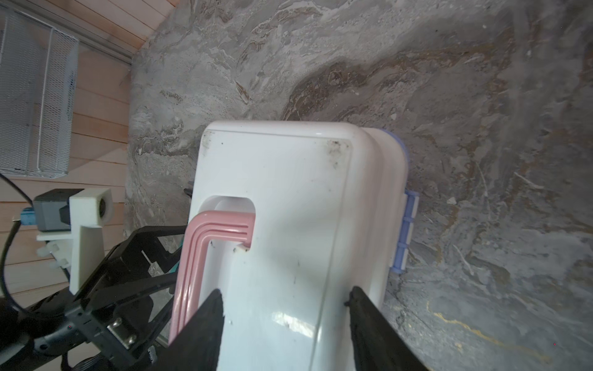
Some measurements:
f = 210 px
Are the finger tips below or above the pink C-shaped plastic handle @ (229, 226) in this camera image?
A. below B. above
A. below
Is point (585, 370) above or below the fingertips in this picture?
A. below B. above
A. below
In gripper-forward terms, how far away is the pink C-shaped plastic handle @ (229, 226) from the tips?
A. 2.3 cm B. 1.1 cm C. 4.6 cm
C. 4.6 cm
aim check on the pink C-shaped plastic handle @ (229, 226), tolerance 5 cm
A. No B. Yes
B. Yes
